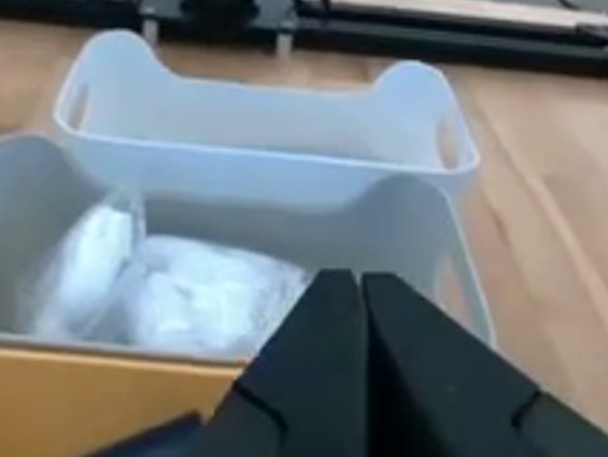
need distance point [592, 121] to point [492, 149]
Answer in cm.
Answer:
11.6 cm
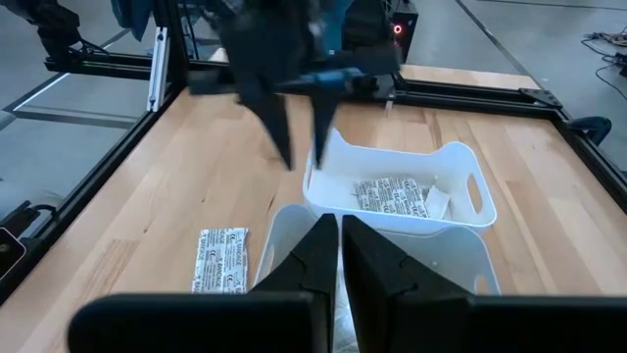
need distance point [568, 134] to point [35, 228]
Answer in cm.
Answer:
79.9 cm
